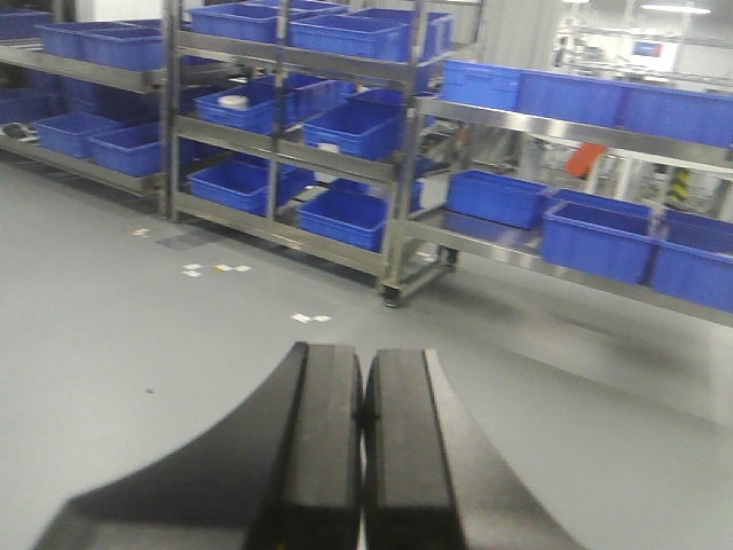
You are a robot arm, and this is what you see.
Query: How far is the spot at pixel <561, 316> from where the picture was taken?
(A) 1.08 m
(B) 2.44 m
(C) 1.62 m
(D) 3.67 m
Result: B
Query: As seen in the photo, which lies farther from the camera: the spot at pixel <269, 148> or the spot at pixel <72, 205>?
(A) the spot at pixel <72, 205>
(B) the spot at pixel <269, 148>
Result: A
Query: how far away is the spot at pixel <186, 44> from the camera in this shot
(A) 2.65 m
(B) 5.64 m
Result: A
